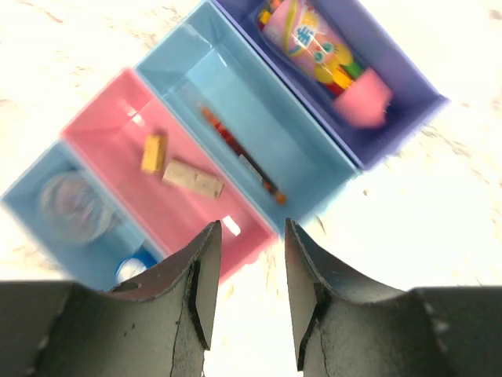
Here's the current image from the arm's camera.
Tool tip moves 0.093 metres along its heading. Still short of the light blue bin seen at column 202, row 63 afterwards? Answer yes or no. Yes
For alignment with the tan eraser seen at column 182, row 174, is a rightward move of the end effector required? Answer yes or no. No
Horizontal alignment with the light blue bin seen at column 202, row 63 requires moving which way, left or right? Left
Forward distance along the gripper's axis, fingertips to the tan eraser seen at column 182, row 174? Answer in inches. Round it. 4 inches
